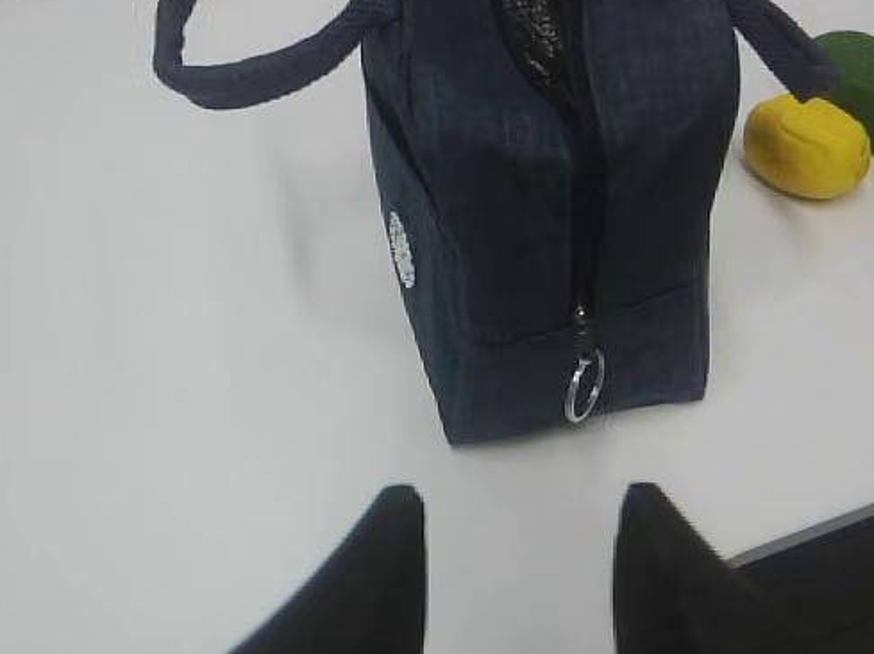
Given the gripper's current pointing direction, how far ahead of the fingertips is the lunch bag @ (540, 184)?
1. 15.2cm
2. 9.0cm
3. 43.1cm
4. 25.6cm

1

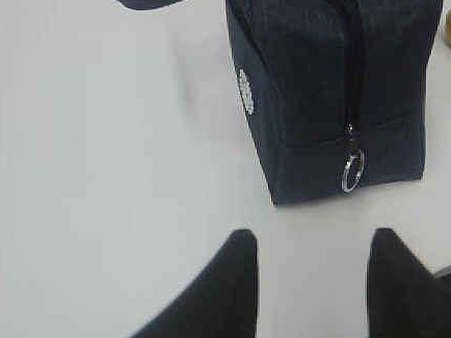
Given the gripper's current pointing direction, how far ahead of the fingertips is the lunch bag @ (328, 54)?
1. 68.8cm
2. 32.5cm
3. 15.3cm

3

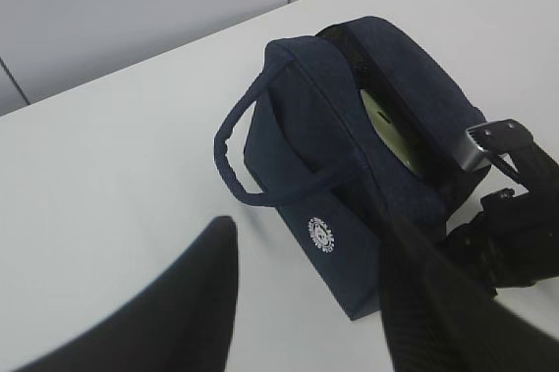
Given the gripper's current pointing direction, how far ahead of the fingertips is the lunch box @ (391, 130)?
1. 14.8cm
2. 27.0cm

2

